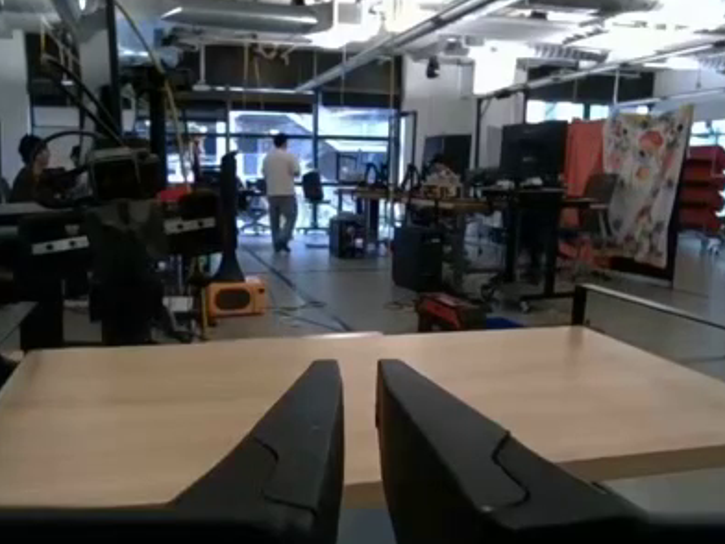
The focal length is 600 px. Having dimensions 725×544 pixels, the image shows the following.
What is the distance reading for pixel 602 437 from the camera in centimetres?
28.8

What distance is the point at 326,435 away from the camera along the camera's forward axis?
2.94 inches

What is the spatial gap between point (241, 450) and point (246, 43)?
5.123m

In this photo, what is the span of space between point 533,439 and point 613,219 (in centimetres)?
556.4

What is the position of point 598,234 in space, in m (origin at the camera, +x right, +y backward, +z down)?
(1.996, -5.399, -0.321)

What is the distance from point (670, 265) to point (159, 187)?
5.305m

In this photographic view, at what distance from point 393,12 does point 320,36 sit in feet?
1.958

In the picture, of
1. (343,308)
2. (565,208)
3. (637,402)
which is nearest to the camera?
(637,402)

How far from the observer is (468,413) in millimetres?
84

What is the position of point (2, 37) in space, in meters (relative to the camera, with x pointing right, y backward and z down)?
(-2.486, -3.933, -1.621)

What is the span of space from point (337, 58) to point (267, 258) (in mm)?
1760

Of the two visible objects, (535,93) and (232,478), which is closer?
(232,478)

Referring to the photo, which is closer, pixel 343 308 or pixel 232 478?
pixel 232 478

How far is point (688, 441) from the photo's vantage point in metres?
0.288

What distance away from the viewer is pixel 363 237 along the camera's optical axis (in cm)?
524.9

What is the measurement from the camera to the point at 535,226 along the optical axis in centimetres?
484.5

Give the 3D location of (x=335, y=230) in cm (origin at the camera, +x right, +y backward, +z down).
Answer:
(-24.2, -515.9, -35.2)

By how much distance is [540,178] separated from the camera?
4647 millimetres

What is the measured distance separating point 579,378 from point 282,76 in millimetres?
4861

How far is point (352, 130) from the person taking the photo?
502.2 cm

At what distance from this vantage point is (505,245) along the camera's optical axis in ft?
15.732

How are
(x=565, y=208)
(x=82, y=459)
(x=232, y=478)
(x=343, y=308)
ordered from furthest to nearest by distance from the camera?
(x=565, y=208) > (x=343, y=308) > (x=82, y=459) > (x=232, y=478)

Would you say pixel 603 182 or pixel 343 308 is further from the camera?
pixel 603 182
